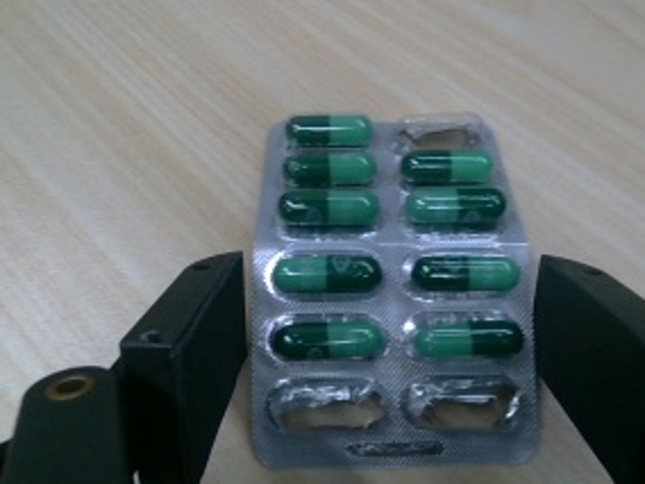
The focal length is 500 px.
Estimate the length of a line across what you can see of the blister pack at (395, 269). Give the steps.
Real size ≈ 7.7 cm
Endpoints: (395, 123), (395, 466)
Size in pixels = 466 - 123 = 343 px
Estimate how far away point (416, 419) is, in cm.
9.5
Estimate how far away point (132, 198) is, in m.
0.12
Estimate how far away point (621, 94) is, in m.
0.13
